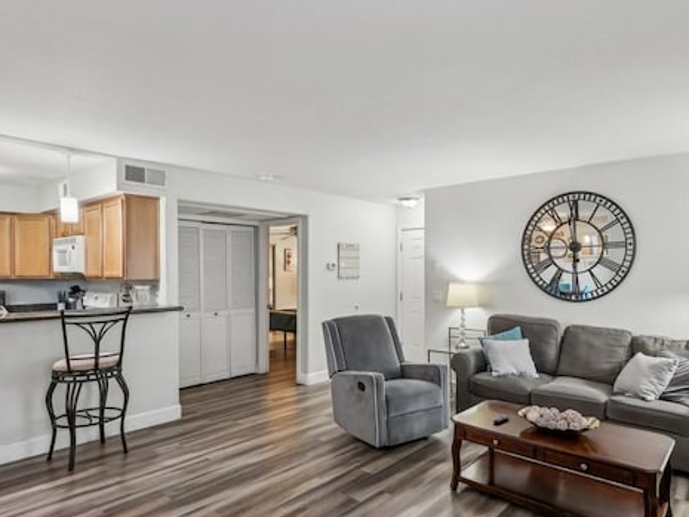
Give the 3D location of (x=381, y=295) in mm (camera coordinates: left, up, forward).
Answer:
(-554, -540, 6634)

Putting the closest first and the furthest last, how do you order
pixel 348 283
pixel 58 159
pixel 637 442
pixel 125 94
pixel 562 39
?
pixel 562 39
pixel 637 442
pixel 125 94
pixel 58 159
pixel 348 283

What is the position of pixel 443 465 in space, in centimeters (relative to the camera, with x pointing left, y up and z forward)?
(-73, -151, 326)

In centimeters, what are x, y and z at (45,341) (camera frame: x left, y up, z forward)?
(230, -65, 384)

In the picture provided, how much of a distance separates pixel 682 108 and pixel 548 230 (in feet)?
6.25

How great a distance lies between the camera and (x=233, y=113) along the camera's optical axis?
313 centimetres

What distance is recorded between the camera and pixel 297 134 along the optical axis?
353 cm

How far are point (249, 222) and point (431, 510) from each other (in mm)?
4582

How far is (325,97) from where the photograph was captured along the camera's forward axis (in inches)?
110

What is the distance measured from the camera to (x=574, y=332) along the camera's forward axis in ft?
13.2

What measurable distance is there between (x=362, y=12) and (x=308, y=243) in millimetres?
4063

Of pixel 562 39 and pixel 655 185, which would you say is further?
pixel 655 185

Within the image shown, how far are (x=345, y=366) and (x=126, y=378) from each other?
1906 millimetres

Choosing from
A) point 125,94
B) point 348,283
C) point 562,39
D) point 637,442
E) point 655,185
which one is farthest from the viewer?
point 348,283

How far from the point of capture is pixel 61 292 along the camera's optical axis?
648 centimetres

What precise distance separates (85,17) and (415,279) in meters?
5.19

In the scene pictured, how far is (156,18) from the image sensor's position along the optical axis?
6.55 ft

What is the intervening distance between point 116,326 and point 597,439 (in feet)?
12.5

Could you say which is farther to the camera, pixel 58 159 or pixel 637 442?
pixel 58 159

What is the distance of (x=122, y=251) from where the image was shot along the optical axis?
179 inches

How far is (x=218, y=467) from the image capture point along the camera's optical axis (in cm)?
337

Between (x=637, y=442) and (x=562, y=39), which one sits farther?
(x=637, y=442)

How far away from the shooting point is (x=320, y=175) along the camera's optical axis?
4.96 metres
